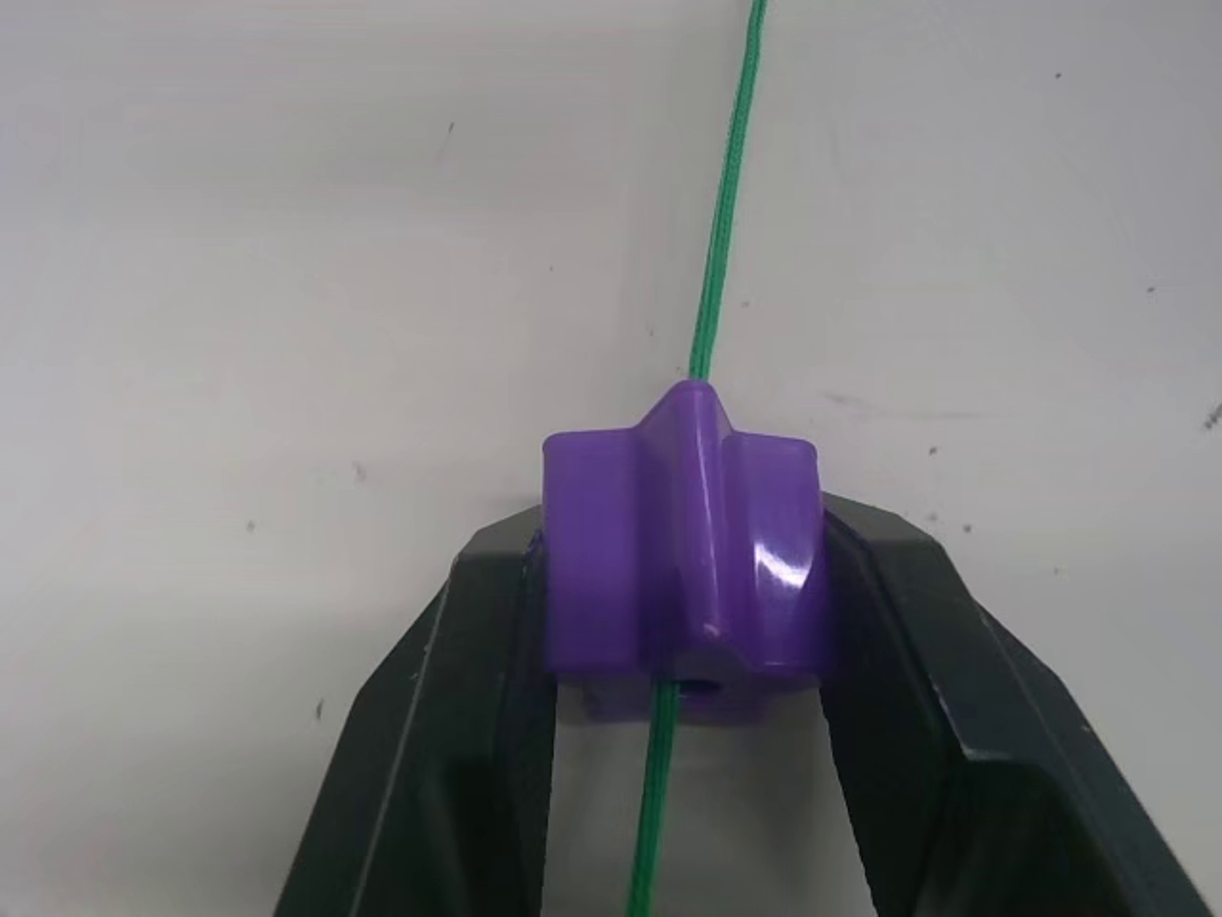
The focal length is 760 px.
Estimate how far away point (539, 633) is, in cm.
7.6
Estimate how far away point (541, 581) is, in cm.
8.0
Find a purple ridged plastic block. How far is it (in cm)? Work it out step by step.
Location: (680, 516)
Edges: (549, 553), (824, 549)
Size in pixels = sqrt((824 - 549)**2 + (553 - 549)**2) = 275 px
Real size ~ 3.0 cm
Distance from the camera = focal length * real size / size in pixels = 760 * 3.0 / 275 = 8.3 cm
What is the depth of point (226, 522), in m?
0.119
